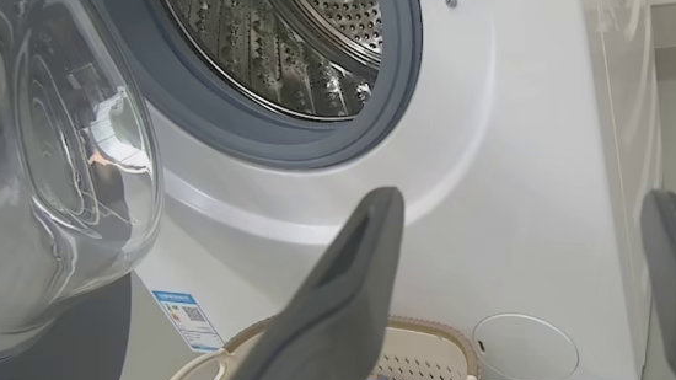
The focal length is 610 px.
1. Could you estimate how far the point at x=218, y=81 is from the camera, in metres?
0.643 m
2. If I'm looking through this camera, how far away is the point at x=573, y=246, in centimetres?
47.5 cm
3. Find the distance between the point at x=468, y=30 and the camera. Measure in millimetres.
421 mm
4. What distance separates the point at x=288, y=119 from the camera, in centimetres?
62.0 cm
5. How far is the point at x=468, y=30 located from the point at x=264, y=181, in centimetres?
28.1 cm
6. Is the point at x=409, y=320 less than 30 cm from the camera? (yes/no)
No
